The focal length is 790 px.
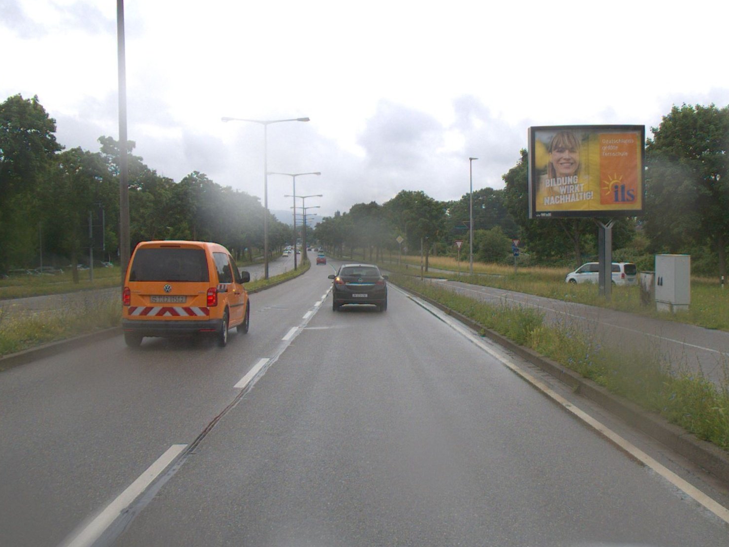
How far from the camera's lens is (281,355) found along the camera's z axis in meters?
12.5

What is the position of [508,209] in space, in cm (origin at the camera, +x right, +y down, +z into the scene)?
(1204, -513, 6609)

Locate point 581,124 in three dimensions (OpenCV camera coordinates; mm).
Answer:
(6942, -4555, 25227)

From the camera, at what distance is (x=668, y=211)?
52.3 m

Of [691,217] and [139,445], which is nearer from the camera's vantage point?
[139,445]

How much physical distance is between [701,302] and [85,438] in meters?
15.6

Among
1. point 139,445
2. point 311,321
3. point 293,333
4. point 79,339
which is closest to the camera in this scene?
point 139,445

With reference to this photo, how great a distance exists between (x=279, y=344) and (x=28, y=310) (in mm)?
4125

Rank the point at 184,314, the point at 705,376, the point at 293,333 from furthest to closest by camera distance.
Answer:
the point at 293,333
the point at 184,314
the point at 705,376

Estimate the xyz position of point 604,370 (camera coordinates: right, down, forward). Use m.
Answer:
(2.92, 1.12, 9.58)

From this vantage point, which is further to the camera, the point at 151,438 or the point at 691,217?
the point at 691,217

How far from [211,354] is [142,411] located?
4.75 metres

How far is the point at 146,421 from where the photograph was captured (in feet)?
24.9

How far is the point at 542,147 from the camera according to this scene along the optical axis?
2544 cm

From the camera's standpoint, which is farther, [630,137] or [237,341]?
[630,137]

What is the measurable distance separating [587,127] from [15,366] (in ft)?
63.8

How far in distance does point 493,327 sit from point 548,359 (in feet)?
16.7

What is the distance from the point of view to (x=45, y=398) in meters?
8.78

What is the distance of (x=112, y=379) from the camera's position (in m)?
10.0

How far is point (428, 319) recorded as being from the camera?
20476 mm

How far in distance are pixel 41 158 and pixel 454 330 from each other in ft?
102

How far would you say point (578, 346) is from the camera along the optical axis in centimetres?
1066

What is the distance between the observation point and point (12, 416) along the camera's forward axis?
7778 mm
